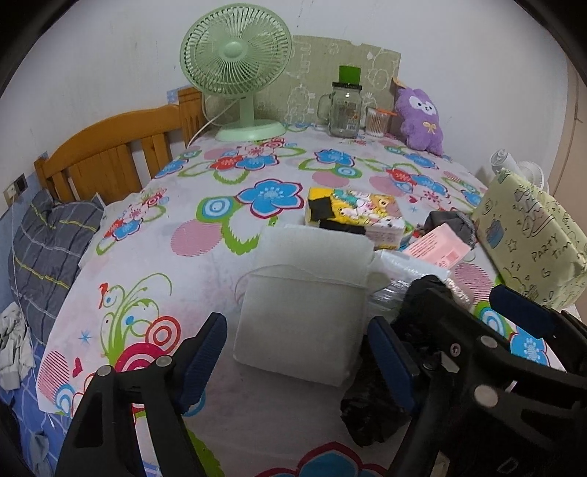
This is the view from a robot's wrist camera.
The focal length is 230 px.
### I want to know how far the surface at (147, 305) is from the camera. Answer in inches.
6.0 inches

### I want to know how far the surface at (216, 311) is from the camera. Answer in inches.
6.1 inches

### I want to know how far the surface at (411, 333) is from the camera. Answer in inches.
4.2 inches

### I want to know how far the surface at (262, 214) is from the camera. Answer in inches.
9.5 inches

